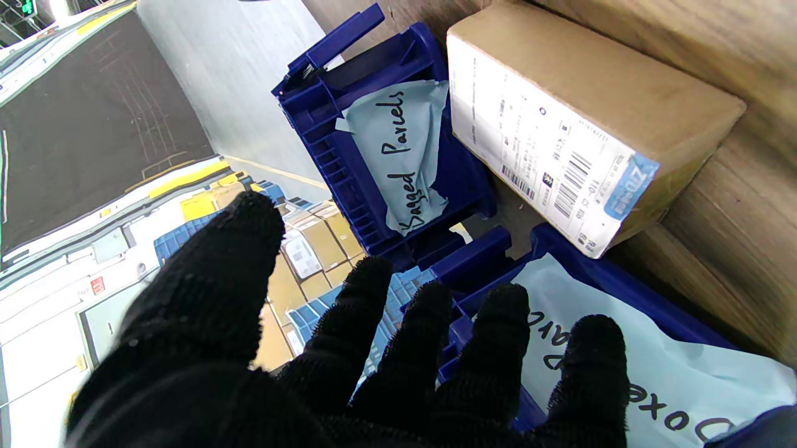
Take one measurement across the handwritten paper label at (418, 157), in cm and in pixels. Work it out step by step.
True size ≈ 11.9 cm
Edges: (383, 89), (444, 206)
Size in the image = √((444 - 383)² + (206 - 89)²) = 132 px
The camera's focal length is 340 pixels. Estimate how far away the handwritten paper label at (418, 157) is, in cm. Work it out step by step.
Depth = focal length × true size / size in the image = 340 × 11.9 / 132 = 30.7 cm
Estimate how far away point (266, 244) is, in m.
0.08
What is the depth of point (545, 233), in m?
0.26
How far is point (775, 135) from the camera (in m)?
0.12
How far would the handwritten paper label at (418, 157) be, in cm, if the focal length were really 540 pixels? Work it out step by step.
Depth = focal length × true size / size in the image = 540 × 11.9 / 132 = 48.7 cm
